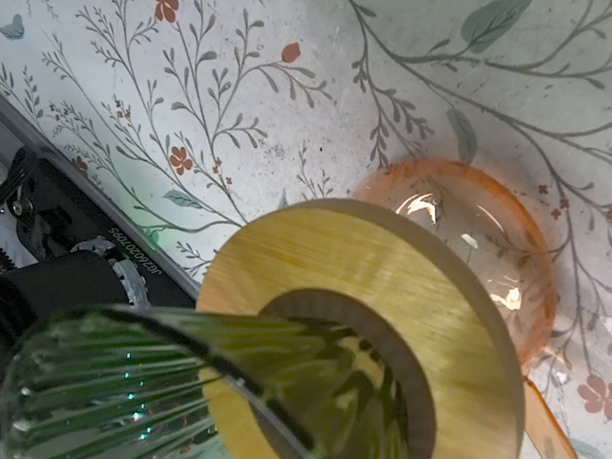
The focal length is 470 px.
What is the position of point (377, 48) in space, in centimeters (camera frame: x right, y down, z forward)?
(3.2, -7.4, 20.1)

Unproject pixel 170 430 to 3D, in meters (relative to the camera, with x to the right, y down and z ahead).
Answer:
(-0.033, 0.049, 0.133)

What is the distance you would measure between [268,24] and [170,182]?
0.111 metres

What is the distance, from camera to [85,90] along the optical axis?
0.322 meters

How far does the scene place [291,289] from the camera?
123 millimetres

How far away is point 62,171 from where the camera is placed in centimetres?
35.9

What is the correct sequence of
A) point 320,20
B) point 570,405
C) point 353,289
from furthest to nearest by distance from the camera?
point 320,20, point 570,405, point 353,289

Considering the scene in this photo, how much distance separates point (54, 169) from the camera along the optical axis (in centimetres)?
35.8

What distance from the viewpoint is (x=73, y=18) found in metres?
0.311

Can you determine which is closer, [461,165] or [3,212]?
[461,165]

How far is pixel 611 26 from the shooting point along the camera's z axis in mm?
145

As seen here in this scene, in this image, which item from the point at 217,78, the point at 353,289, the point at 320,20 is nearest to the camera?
the point at 353,289

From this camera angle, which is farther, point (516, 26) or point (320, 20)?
point (320, 20)

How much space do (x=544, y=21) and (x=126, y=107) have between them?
0.239m

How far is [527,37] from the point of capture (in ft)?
0.533

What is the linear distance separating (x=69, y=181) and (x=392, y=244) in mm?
305

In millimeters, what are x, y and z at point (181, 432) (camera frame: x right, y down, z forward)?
(-31, 51, 135)

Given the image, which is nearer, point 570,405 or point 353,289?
point 353,289

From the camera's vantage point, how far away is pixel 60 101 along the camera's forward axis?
340mm

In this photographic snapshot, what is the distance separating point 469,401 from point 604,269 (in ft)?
0.340

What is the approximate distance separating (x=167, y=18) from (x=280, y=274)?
0.194 meters

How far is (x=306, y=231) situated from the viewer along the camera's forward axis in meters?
0.117

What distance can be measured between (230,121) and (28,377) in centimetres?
17.0
